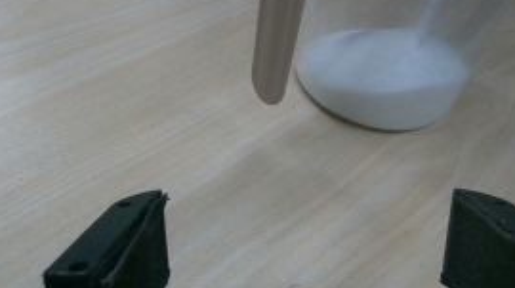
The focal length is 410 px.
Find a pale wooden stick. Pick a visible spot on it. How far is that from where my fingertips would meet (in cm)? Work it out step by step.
Where the fingertips would meet: pixel (312, 208), depth ≈ 11.2 cm
Pale wooden stick: pixel (279, 29), depth ≈ 13.1 cm
Ahead = object depth - fingertip depth = 13.1 - 11.2 = 1.9 cm
Right of the fingertips ≈ -0.9 cm
Down from the fingertips ≈ -5.6 cm
Total distance = √(ahead² + right² + down²) = √(1.9² + (-0.9)² + (-5.6)²) = 6.0 cm
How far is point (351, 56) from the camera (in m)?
0.158
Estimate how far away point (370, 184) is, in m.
0.162
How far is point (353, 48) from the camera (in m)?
0.155
